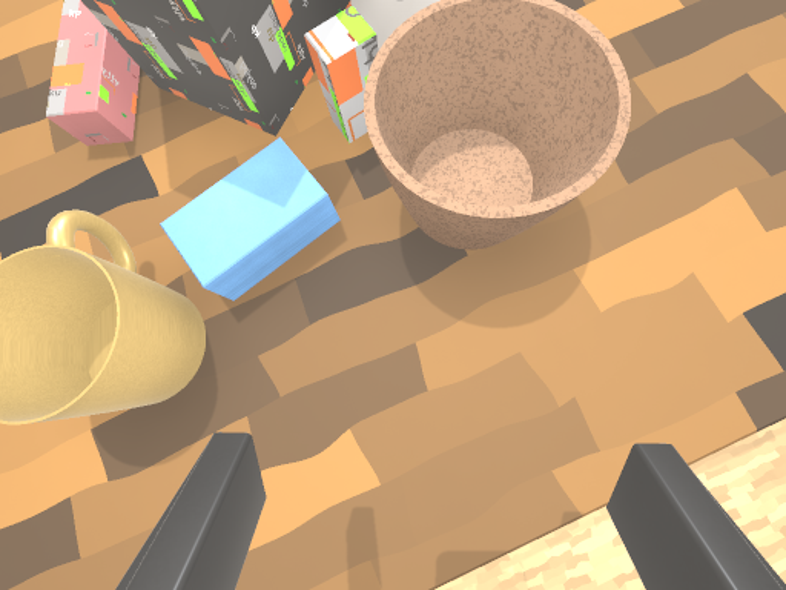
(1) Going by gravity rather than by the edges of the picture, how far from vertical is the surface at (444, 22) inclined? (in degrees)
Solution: 6 degrees
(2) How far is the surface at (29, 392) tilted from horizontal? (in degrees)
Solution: 88 degrees
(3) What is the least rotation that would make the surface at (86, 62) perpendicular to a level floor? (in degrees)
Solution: 90 degrees
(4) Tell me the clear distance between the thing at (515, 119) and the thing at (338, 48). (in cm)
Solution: 2 cm
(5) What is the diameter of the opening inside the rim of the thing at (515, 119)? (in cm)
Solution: 10 cm
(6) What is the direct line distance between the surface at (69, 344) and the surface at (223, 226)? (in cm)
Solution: 11 cm
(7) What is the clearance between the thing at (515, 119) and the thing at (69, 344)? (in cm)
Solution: 12 cm
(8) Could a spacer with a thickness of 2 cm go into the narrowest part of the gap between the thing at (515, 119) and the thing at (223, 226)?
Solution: yes
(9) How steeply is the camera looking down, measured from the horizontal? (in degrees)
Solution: 77 degrees
